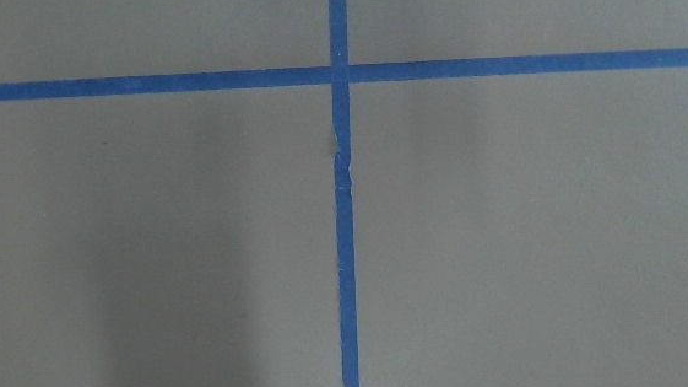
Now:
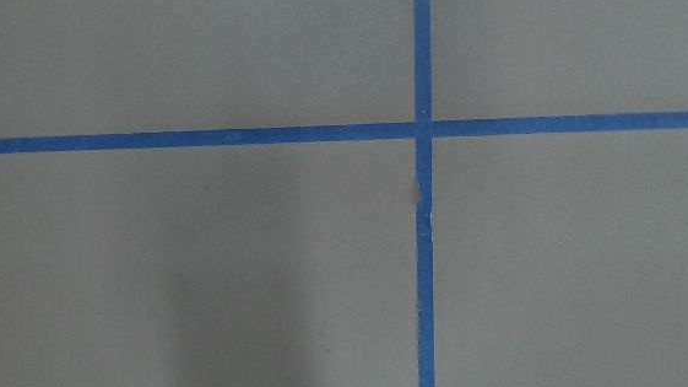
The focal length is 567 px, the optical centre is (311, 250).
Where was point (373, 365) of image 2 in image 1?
[292, 329]
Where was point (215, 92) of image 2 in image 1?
[111, 36]
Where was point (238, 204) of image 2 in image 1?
[141, 159]
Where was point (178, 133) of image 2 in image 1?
[72, 81]
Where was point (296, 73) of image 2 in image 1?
[200, 13]
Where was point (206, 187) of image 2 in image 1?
[106, 141]
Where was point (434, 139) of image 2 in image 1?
[351, 85]
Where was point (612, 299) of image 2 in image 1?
[540, 252]
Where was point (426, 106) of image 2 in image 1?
[342, 49]
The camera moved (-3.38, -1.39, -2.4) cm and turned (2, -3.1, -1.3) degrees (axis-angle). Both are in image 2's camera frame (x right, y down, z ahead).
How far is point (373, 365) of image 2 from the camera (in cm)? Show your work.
Same point in image 1: (292, 329)
Lens distortion: small
Corrected for the turn = (292, 329) rotated by (-2, 3.1, 1.3) degrees = (321, 349)
Shift in x = 321 - 373 = -52 px
Pixels from centre = 321 - 311 = 10 px
Depth = (focal length * move right - pixels from centre * move ahead) / shift = (567 * (-3.38) - 10 * (-2.4)) / (-52) = (-1916.46 - (-24)) / (-52) = -1892.46 / (-52) = 36.4 cm
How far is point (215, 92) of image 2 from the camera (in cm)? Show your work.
Same point in image 1: (111, 36)
Lens distortion: small
Corrected for the turn = (111, 36) rotated by (-2, 3.1, 1.3) degrees = (152, 58)
Shift in x = 152 - 215 = -63 px
Pixels from centre = 152 - 311 = -159 px
Depth = (focal length * move right - pixels from centre * move ahead) / shift = (567 * (-3.38) - (-159) * (-2.4)) / (-63) = (-1916.46 - 381.6) / (-63) = -2298.06 / (-63) = 36.5 cm
